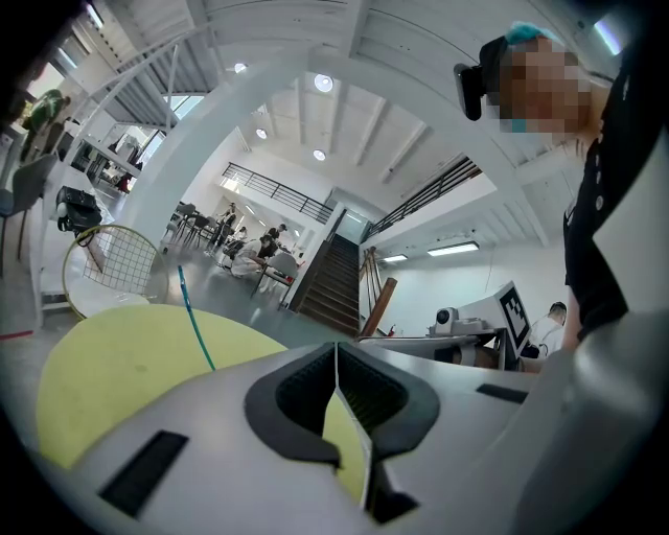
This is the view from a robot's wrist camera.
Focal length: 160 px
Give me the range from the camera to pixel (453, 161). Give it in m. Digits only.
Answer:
3.856
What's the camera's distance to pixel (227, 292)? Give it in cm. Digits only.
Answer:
194.9
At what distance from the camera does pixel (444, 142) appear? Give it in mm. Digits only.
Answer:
3605
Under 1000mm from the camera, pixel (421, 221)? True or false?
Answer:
False.
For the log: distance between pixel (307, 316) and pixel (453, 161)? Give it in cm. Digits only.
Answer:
618.8
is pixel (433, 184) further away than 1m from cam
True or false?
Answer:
True.
